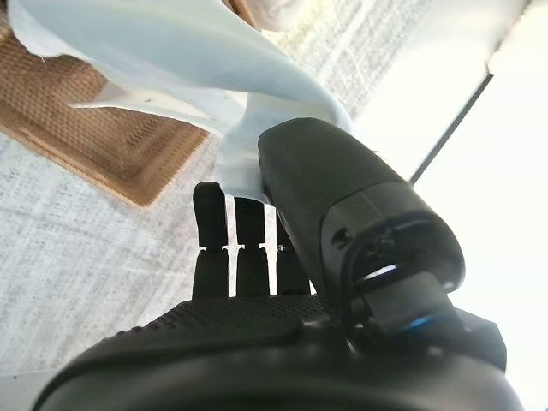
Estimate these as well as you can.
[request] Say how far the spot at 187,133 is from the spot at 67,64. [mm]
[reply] In the real scene, the spot at 187,133 and the spot at 67,64 are separated by 225mm, point to point.
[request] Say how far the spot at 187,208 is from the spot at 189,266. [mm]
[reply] In the real scene, the spot at 187,208 and the spot at 189,266 are separated by 284mm, point to point.
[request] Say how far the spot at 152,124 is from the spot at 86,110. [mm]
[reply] In the real scene, the spot at 152,124 and the spot at 86,110 are separated by 116mm, point to point.
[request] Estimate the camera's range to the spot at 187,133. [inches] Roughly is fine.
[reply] The z-distance from the camera to the spot at 187,133 is 23in.
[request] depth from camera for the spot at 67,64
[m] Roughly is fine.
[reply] The spot at 67,64 is at a depth of 0.43m.
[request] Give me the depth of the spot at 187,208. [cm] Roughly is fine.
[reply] The spot at 187,208 appears at a camera distance of 100cm.
